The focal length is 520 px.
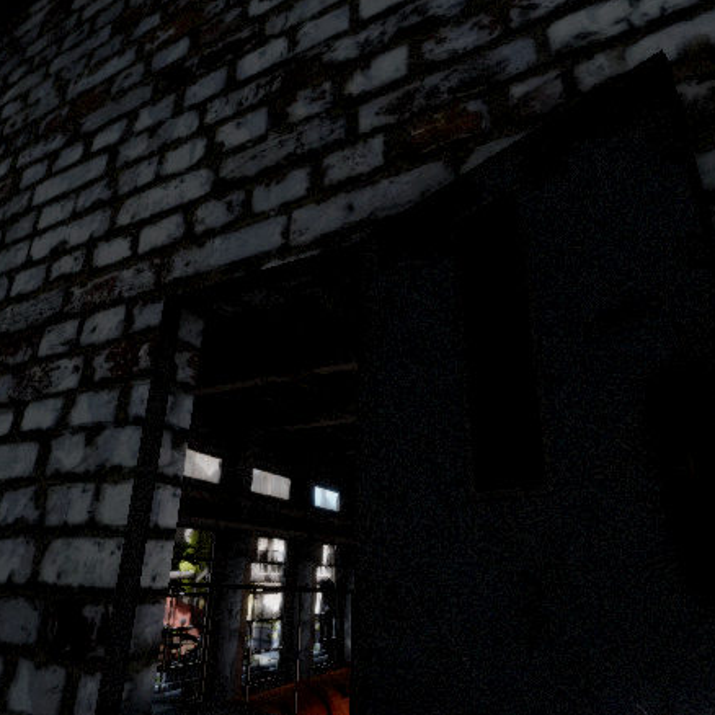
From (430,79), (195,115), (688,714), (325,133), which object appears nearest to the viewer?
(688,714)

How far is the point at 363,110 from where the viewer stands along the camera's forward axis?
8.30 ft

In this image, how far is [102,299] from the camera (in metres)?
2.98

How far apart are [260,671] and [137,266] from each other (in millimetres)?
25638

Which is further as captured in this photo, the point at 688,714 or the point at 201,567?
the point at 201,567

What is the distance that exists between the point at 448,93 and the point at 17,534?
2963 millimetres

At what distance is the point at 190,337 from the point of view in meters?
2.84

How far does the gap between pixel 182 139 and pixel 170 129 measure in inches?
7.1

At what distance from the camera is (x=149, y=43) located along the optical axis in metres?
3.84

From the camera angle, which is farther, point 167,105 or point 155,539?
point 167,105

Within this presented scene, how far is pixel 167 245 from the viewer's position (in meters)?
2.87

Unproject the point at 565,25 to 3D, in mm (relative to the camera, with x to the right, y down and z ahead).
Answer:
(830, -1328, 2158)

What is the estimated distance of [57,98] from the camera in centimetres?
426

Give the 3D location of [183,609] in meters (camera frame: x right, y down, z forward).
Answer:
(-10.80, 15.63, 31.58)

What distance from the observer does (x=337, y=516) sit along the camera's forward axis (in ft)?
83.4

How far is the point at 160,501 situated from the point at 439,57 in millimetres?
2436

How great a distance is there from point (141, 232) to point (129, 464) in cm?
139

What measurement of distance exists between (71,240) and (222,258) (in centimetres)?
143

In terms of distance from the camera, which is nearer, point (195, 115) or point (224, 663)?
point (195, 115)

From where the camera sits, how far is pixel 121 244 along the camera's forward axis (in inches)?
121

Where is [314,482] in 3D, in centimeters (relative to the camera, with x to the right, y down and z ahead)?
(-196, 559, 2307)

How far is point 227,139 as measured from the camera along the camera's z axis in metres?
2.96

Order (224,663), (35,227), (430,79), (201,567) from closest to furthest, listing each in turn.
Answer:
(430,79) < (35,227) < (224,663) < (201,567)
